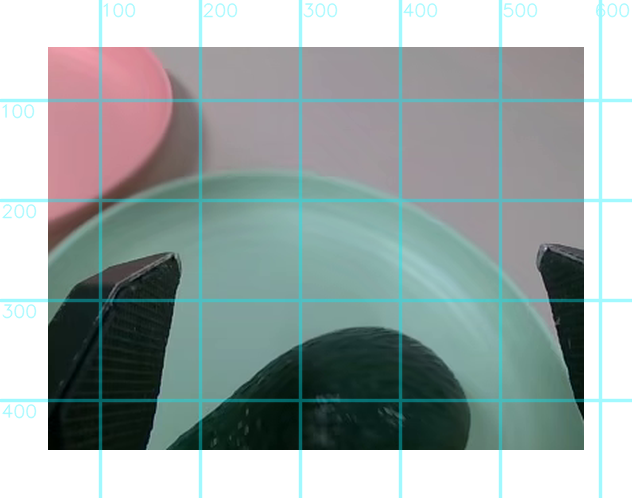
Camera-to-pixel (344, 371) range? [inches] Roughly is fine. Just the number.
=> 5
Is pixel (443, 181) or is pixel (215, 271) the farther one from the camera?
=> pixel (443, 181)
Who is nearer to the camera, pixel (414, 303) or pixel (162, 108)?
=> pixel (414, 303)
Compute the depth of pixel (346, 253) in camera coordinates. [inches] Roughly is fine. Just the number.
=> 9
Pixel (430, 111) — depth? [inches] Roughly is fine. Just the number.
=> 14
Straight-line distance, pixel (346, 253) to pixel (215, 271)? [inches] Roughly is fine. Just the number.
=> 2
